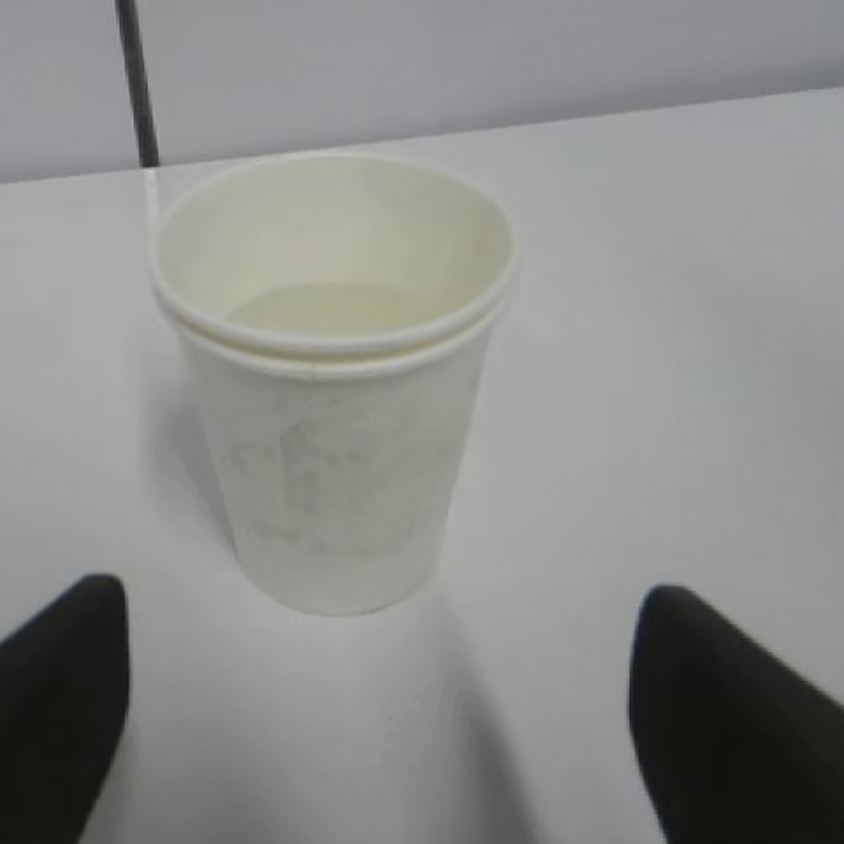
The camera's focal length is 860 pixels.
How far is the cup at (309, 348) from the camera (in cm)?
19.4
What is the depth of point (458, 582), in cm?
20.4
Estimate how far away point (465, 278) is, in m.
0.187
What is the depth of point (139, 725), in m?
0.174
